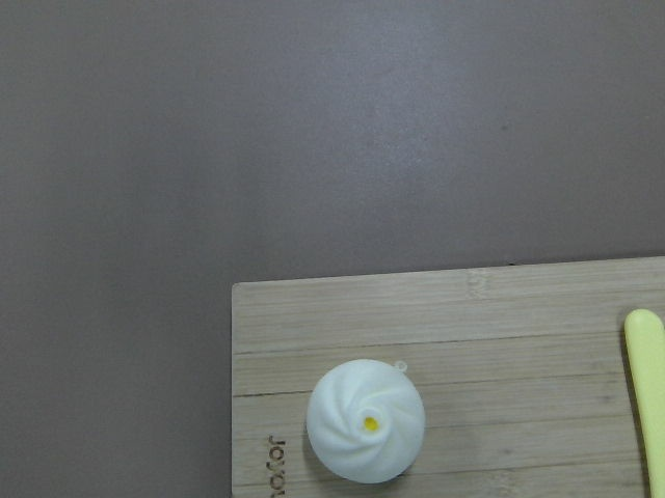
Which one is closer up, the spot at [271, 315] or the spot at [19, 91]? the spot at [271, 315]
Depth reading at the spot at [316, 202], in inches? 12.4 in
What depth does the camera see the spot at [482, 264] at, in inches? 11.9 in
Please verify whether the lens is less than 20 in from the spot at [292, 261]. yes
